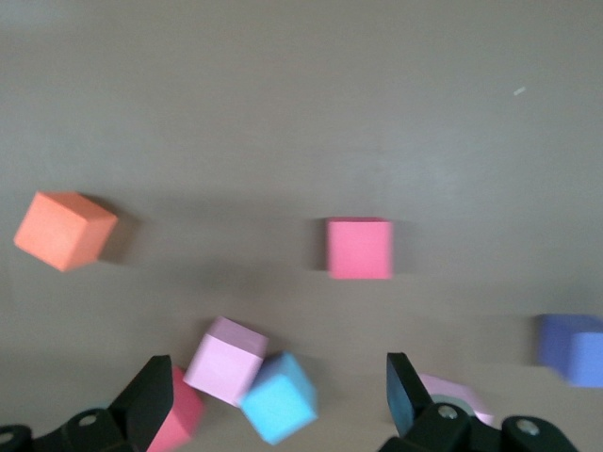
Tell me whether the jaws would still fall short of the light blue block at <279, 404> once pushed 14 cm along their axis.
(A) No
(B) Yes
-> B
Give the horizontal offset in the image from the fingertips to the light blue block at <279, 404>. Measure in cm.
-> 1.4 cm left.
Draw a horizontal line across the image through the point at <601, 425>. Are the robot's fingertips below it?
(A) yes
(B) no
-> B
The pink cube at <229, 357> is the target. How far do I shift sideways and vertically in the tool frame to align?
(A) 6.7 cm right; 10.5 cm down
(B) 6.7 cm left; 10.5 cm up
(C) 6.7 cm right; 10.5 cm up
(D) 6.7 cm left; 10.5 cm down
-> D
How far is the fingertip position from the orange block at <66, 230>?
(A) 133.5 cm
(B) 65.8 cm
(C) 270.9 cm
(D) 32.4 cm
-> D
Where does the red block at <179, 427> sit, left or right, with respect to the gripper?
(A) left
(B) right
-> A
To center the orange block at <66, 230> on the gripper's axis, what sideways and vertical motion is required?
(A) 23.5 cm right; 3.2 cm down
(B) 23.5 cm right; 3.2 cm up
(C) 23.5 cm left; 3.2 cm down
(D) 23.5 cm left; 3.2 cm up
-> D
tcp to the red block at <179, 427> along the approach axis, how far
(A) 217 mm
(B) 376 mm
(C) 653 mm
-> A
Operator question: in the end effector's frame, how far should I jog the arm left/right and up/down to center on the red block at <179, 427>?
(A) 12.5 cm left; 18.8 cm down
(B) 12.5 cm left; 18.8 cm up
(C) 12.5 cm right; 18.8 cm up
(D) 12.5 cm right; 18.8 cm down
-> A
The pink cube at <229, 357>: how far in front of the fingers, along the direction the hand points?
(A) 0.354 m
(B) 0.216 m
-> B
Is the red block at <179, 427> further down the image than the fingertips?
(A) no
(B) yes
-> B
